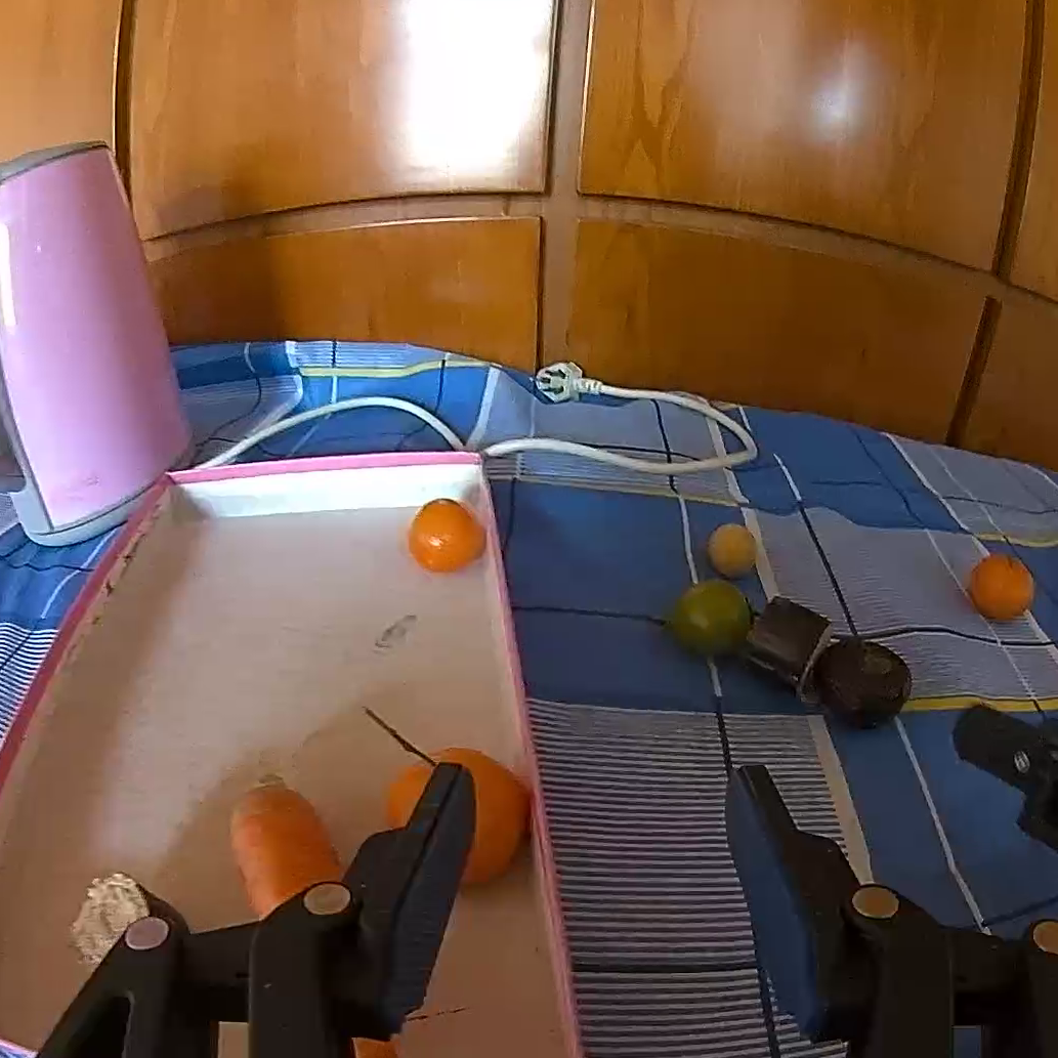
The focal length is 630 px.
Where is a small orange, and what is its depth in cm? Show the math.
Pixel: (445, 535)
Opposite edges: (407, 536), (485, 536)
Size in the image = 485 − 407 = 78 px
True size ≈ 3.6 cm
Depth = focal length × true size / size in the image = 630 × 3.6 / 78 = 29.1 cm
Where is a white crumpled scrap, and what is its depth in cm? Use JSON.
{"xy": [110, 906], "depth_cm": 11.8}
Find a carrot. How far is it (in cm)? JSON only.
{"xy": [287, 851], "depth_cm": 14.3}
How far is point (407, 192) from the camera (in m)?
0.383
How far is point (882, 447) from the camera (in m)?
0.459
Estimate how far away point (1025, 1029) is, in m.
0.049
